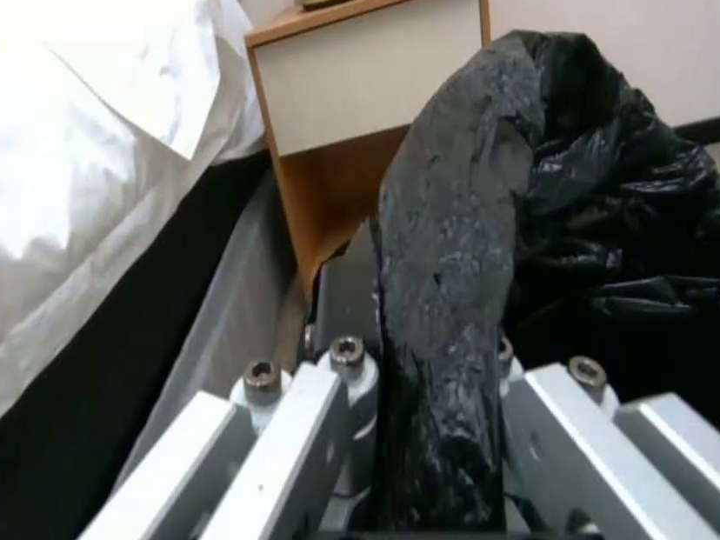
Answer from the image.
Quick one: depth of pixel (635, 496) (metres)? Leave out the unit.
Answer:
0.063
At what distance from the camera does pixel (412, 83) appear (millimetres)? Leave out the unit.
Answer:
703
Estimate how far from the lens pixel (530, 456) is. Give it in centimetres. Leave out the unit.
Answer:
8.8
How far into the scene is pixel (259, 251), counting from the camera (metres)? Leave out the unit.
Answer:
0.845
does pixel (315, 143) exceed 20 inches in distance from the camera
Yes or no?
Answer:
Yes.
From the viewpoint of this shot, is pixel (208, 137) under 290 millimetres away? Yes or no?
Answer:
No.
